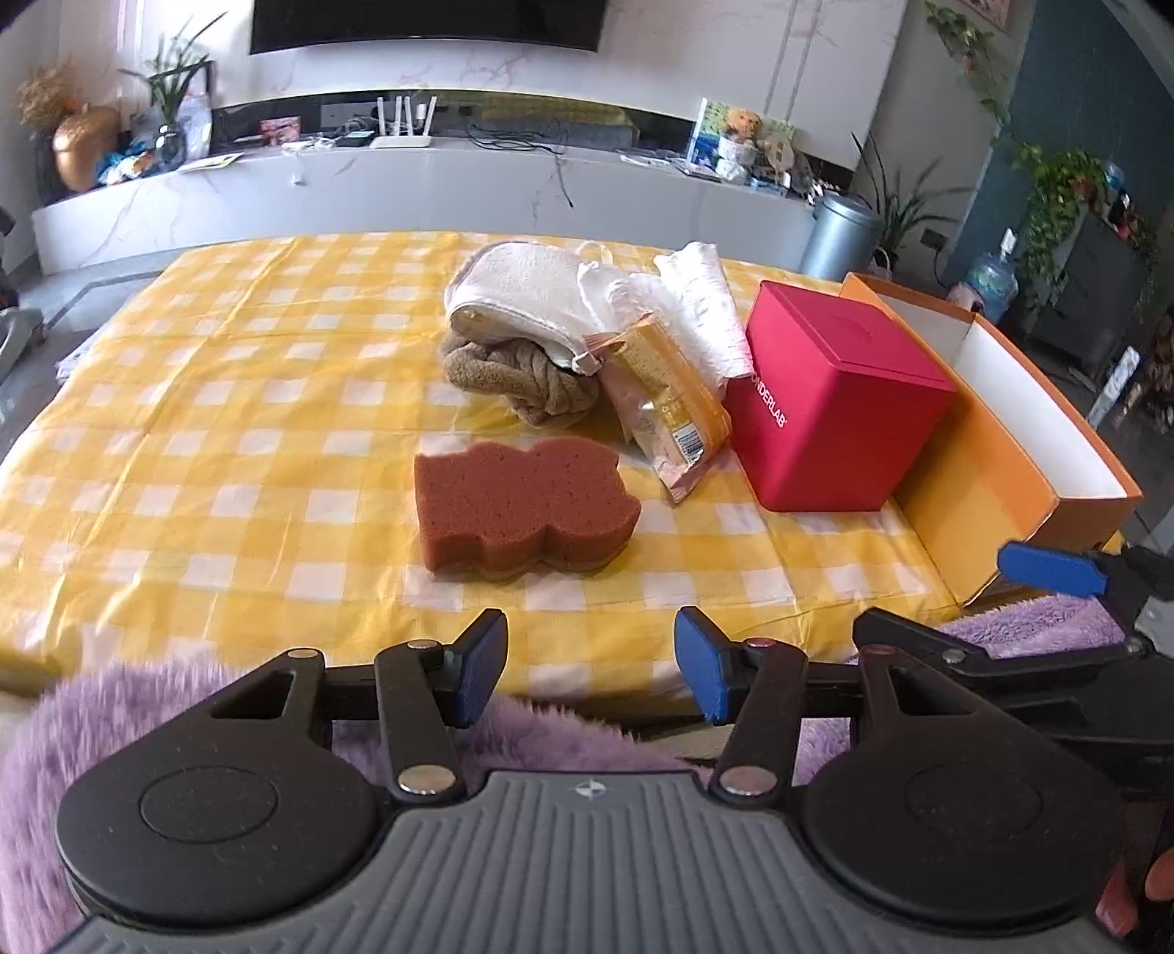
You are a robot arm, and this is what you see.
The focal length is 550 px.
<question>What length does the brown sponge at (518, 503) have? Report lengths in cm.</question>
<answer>Estimated 12 cm.</answer>
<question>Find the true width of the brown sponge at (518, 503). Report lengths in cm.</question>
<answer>Around 7 cm across.</answer>
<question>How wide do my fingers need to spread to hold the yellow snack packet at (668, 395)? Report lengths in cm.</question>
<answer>Around 6 cm, I'd say.</answer>
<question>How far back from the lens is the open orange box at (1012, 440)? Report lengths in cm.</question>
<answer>That's 28 cm.</answer>
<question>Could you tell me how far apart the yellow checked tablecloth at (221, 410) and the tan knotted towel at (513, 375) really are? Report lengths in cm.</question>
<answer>I'd say 23 cm.</answer>
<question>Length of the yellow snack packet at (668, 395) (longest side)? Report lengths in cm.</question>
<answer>Looks like 10 cm.</answer>
